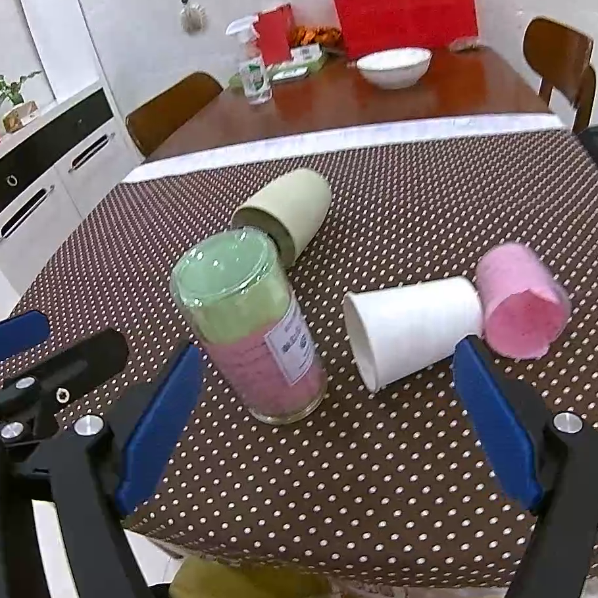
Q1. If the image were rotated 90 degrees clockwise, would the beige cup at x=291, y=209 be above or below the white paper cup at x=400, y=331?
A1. Above.

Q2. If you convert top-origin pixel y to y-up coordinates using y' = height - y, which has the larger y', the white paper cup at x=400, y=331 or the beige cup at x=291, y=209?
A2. The beige cup.

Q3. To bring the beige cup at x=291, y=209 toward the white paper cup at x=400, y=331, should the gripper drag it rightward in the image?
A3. Yes.

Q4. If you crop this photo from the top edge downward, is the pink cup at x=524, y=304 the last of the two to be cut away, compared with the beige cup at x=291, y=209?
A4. Yes.

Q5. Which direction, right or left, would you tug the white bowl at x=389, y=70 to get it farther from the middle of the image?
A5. Right.

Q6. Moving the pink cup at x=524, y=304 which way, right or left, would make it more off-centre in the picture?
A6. Right.

